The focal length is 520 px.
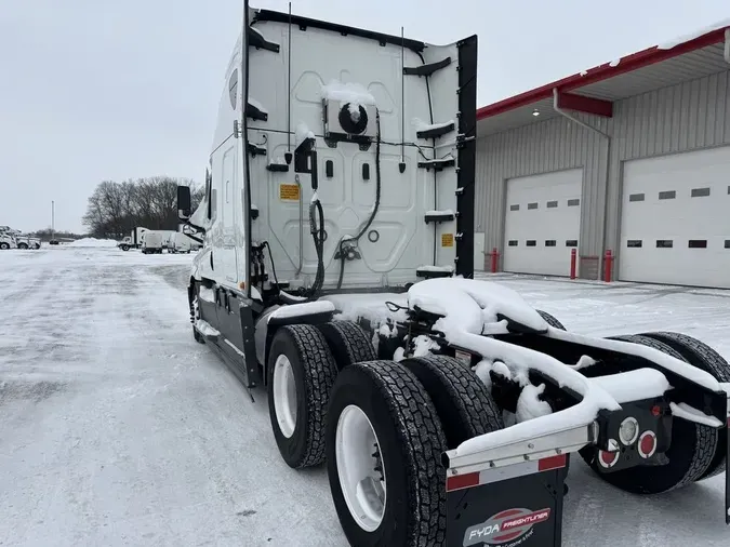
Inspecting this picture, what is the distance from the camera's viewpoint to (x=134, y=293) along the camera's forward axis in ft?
43.8

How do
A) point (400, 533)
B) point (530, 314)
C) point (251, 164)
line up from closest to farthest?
1. point (400, 533)
2. point (530, 314)
3. point (251, 164)

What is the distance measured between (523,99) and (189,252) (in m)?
38.5

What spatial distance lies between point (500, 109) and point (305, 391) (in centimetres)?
1501

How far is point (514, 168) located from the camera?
1798 centimetres

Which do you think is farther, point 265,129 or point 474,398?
point 265,129

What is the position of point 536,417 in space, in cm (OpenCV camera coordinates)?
(66, 56, 201)

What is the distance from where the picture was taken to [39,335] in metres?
7.55

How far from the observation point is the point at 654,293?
468 inches

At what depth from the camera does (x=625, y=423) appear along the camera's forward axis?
210cm

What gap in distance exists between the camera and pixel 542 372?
2.24m

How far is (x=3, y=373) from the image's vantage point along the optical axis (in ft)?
17.8

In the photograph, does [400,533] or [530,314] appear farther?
[530,314]

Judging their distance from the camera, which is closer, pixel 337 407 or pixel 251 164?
pixel 337 407

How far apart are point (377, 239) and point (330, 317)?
1.37 metres

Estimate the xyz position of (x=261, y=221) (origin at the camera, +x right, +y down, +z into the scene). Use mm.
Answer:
(-908, -459, 4559)

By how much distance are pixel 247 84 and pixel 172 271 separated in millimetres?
18476

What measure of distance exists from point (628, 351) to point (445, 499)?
1.31 metres

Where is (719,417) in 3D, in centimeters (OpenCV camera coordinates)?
(146, 59, 215)

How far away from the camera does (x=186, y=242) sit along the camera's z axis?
47.2m

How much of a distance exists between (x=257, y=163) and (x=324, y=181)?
0.61 meters

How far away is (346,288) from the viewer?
4.84 metres

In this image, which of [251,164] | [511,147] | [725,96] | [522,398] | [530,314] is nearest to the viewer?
[522,398]
